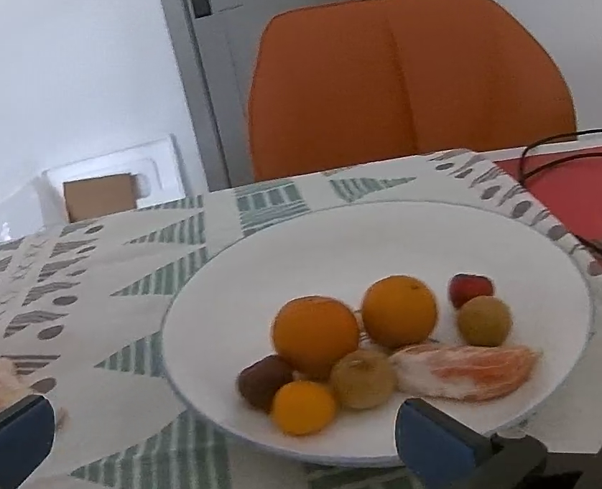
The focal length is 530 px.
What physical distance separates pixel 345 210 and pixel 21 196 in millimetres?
1487

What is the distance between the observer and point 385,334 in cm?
24.5

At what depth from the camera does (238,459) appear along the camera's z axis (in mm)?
216

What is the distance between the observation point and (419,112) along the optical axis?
2.497 ft

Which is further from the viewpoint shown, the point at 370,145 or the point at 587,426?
the point at 370,145

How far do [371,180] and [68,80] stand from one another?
1.409 metres

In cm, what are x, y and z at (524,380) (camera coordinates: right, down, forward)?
(9.6, 5.5, 20.7)

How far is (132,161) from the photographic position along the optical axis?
1.658m

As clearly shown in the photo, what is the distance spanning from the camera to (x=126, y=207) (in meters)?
1.677

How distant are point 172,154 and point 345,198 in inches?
51.99

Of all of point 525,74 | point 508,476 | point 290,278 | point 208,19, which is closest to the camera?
point 508,476

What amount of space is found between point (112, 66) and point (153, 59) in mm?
132

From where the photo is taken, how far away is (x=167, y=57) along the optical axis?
1.562 metres

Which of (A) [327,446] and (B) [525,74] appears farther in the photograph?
(B) [525,74]

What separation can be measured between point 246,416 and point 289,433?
0.063ft

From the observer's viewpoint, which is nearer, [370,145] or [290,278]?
[290,278]

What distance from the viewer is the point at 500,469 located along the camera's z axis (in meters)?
0.077

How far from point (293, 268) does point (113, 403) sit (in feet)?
0.422

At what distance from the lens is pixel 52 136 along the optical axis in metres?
1.608

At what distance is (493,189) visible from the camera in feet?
1.308

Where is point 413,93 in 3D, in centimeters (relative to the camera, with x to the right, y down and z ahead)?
(16.9, -22.1, 75.8)

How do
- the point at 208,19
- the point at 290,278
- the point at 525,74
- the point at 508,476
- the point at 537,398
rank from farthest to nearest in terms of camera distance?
the point at 208,19 > the point at 525,74 > the point at 290,278 > the point at 537,398 > the point at 508,476

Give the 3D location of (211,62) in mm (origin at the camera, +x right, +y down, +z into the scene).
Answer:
(-263, -565, 1580)
